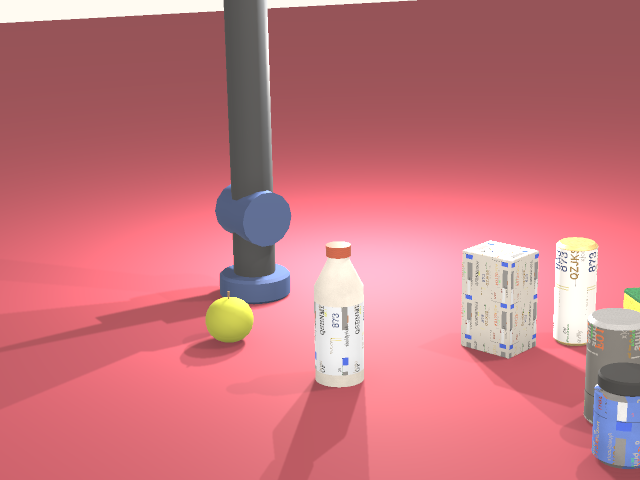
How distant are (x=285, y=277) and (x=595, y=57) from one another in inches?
106.24

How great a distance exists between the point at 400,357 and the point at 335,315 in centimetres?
15.7

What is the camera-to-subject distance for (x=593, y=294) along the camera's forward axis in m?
1.662

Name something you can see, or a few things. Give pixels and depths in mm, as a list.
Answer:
- bottle (339,320): 1530 mm

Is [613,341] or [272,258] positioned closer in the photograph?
[613,341]

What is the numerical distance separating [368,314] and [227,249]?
405 millimetres

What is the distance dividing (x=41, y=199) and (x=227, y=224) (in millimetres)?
747

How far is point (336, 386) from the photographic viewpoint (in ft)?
5.094

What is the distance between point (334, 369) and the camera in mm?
1547

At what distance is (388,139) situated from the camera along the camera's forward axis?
3.013m

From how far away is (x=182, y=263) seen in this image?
2.063m

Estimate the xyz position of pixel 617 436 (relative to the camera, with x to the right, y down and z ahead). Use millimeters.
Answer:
(303, 200, 1315)

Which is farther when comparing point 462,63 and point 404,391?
point 462,63

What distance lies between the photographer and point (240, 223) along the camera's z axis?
182.5 cm

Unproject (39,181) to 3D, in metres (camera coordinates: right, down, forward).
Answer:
(-0.574, -0.120, 2.644)

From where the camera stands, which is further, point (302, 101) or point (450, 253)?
point (302, 101)

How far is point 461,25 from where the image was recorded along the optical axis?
17.341 feet

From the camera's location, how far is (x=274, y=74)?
13.254ft
